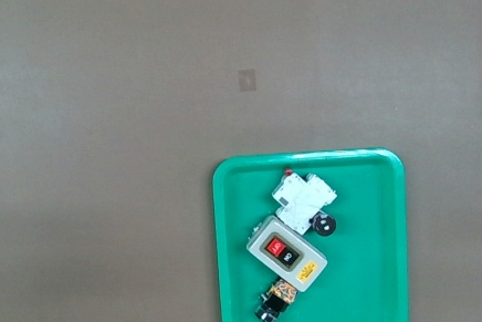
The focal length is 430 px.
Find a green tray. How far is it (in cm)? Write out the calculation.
Position in the image: (357, 301)
Edge pixels: (218, 273), (406, 262)
Size in the image = √((406 - 218)² + (273 - 262)²) = 188 px
Actual size ≈ 26.6 cm
Depth = focal length · actual size / size in the image = 430 · 26.6 / 188 = 60.8 cm
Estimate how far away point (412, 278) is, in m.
0.625
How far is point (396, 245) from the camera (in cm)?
60.2
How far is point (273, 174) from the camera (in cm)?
60.4
